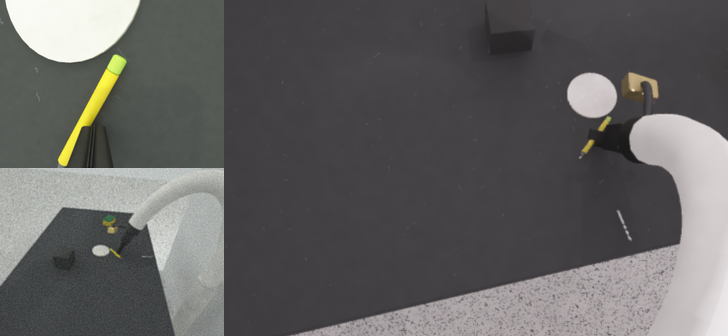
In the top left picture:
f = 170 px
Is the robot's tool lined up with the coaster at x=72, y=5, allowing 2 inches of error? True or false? false
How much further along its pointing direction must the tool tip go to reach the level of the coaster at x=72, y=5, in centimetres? About 2.9 centimetres along the axis.
